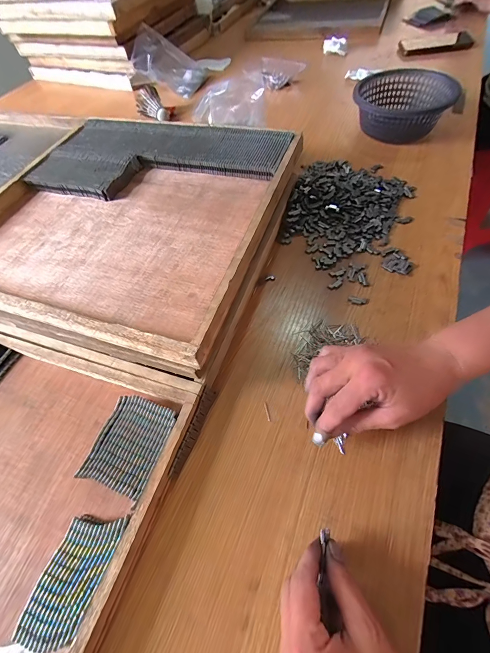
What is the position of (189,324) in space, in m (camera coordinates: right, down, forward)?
(-0.056, -0.002, 0.317)

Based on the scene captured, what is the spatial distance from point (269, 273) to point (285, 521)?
0.290m

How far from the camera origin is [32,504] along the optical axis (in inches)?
11.61

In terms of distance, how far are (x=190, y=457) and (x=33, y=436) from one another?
0.573ft

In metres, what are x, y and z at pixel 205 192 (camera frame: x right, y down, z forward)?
(-0.056, -0.189, 0.438)

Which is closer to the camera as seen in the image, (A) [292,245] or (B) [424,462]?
(B) [424,462]

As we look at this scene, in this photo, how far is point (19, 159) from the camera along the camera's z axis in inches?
25.54

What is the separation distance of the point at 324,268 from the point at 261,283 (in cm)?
9.0

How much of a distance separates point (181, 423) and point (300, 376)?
0.137 metres

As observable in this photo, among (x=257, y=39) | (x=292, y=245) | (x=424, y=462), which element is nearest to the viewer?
(x=424, y=462)

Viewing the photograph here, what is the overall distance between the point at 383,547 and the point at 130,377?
28.1cm

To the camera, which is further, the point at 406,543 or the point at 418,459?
the point at 418,459

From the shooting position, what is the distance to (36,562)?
26.6 centimetres

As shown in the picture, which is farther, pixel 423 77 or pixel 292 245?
pixel 423 77

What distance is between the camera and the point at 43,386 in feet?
1.182

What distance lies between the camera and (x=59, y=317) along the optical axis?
312 mm

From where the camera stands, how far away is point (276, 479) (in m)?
0.289

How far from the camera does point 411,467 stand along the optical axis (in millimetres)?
284

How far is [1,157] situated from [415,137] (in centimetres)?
82.8

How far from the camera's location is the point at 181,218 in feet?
1.349

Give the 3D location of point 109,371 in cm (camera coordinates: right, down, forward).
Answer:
(-14.8, 4.9, 33.9)

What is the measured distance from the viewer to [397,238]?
439 mm

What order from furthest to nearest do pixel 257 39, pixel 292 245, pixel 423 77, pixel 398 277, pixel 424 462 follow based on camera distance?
pixel 257 39, pixel 423 77, pixel 292 245, pixel 398 277, pixel 424 462
